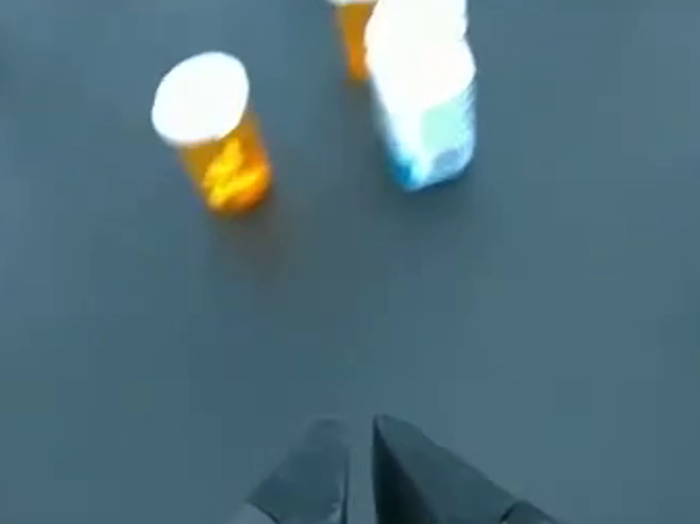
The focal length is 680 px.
### If a spotlight sweeping sideways lit the white cap located at 201,92 first and then the white bottle located at 421,59, which way was it moving, left or right?
right

### If the robot clears objects from left to right in the image, which does it pick first, the white bottle located at 421,59 or the white cap located at 201,92?
the white cap

